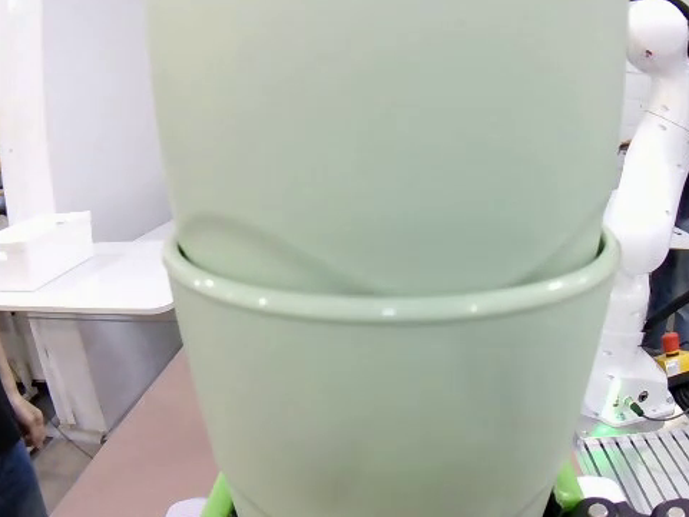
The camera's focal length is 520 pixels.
### Guess how far point (62, 292) is from the lens.
Approx. 124cm.

### What is the Euclidean distance between point (529, 466) and point (43, 357)?
Approx. 234cm.

### closest to cam between point (529, 466) and point (58, 380)?
Point (529, 466).

### How far away from the viewer does point (557, 295) sit?
Approx. 6cm.

### Need depth of point (43, 357) from the camera.
Approx. 196cm.

### From the camera, how far is point (383, 110)?
Approx. 6cm.

### What distance is point (340, 247) from the camera at?
Approx. 6cm.

